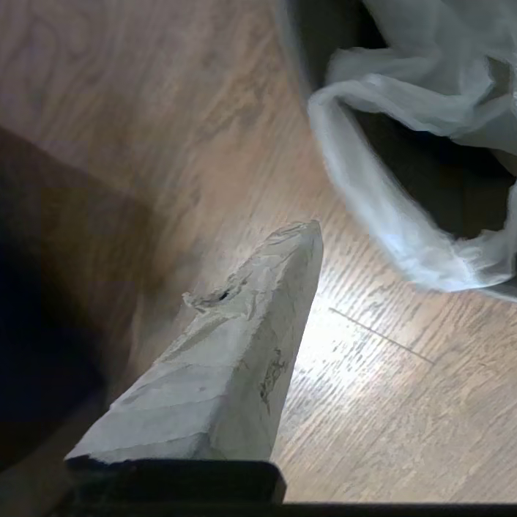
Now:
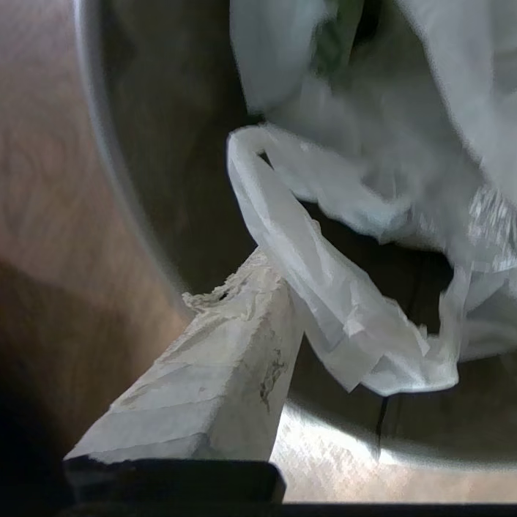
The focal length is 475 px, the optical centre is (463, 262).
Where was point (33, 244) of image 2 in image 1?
[56, 123]
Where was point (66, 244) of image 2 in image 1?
[91, 127]
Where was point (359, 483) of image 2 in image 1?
[365, 382]
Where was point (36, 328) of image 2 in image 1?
[58, 210]
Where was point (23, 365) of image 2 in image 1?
[46, 246]
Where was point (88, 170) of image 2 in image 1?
[115, 51]
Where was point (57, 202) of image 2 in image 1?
[82, 81]
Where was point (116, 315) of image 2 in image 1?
[140, 204]
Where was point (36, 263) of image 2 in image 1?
[59, 144]
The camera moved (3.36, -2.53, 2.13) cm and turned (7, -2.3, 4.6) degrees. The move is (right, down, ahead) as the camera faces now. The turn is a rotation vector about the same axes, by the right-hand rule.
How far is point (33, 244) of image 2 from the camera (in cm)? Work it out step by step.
Same point in image 1: (56, 123)
Lens distortion: small
With the camera's turn undone = (56, 123) rotated by (-7, 2.3, -4.6) degrees = (90, 218)
Shift in x = 90 - 33 = 57 px
Pixels from centre = 90 - 463 = -373 px
Depth = (focal length * move right - pixels from centre * move ahead) / shift = (475 * 3.36 - (-373) * 2.13) / 57 = (1596 - (-794.49)) / 57 = 2390.49 / 57 = 41.9 cm
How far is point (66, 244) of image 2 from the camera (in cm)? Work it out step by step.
Same point in image 1: (91, 127)
Lens distortion: small
With the camera's turn undone = (91, 127) rotated by (-7, 2.3, -4.6) degrees = (122, 219)
Shift in x = 122 - 66 = 56 px
Pixels from centre = 122 - 463 = -341 px
Depth = (focal length * move right - pixels from centre * move ahead) / shift = (475 * 3.36 - (-341) * 2.13) / 56 = (1596 - (-726.33)) / 56 = 2322.33 / 56 = 41.5 cm
